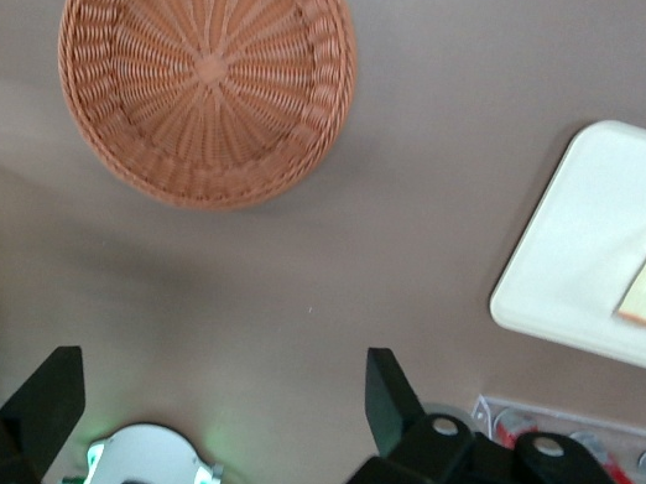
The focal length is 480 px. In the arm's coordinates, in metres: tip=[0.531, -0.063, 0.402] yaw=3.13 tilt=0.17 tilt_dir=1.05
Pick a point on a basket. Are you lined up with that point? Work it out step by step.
Basket: at (208, 52)
Where the gripper would land: (280, 140)
Error right in the picture ≈ -0.076 m
Error up in the picture ≈ 0.093 m
Picture right, in the arm's axes = (cos(yaw), sin(yaw)) = (cos(3.13), sin(3.13)) = (-1.000, 0.012)
Picture up, in the arm's axes = (-sin(yaw), cos(yaw)) = (-0.012, -1.000)
Move = error right * picture right + error up * picture up = -0.076 * (-1.000, 0.012) + 0.093 * (-0.012, -1.000) = (0.075, -0.094) m
New position = tip + move = (0.531, -0.063) + (0.075, -0.094) = (0.606, -0.157) m
Distance to move = sqrt(0.075^2 + (-0.094)^2) = 0.120 m
Lined up (within 0.02 m)? 0.120 >= 0.02, so no
